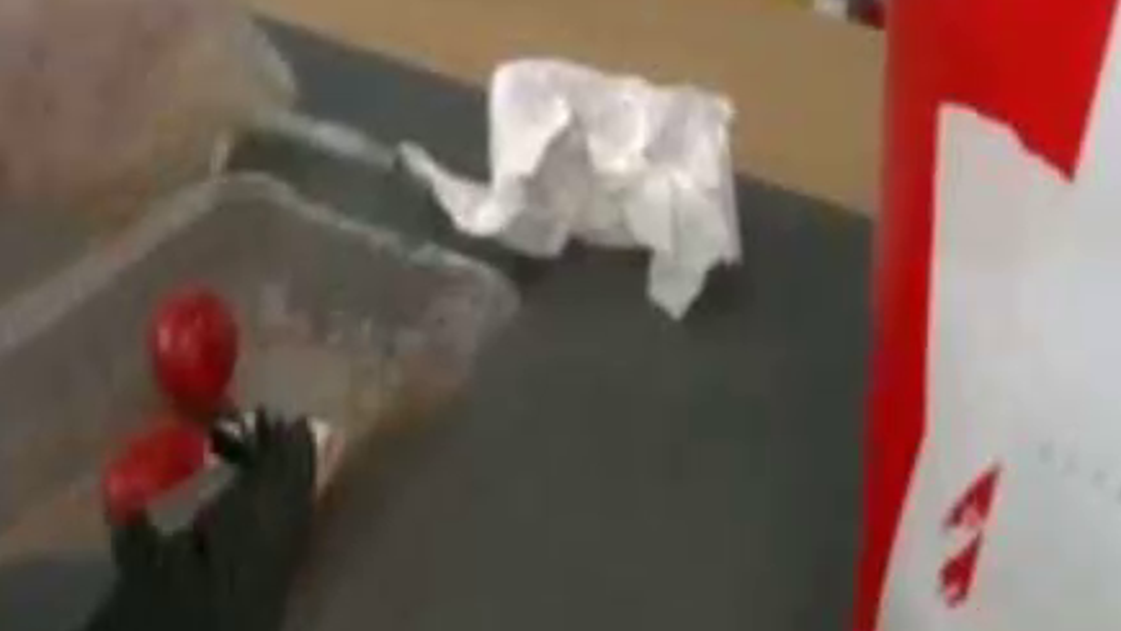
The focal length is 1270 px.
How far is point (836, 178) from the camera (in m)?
0.582
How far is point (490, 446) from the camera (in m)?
0.371
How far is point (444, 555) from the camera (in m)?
0.333
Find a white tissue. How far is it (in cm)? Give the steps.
Pixel: (604, 158)
Endpoints: (550, 255), (621, 78)
Span in the image = √((621 − 550)² + (255 − 78)²) = 191 px
Physical span ≈ 6.9 cm
Depth = focal length × physical span ÷ span in the image = 1270 × 6.9 ÷ 191 = 45.9 cm
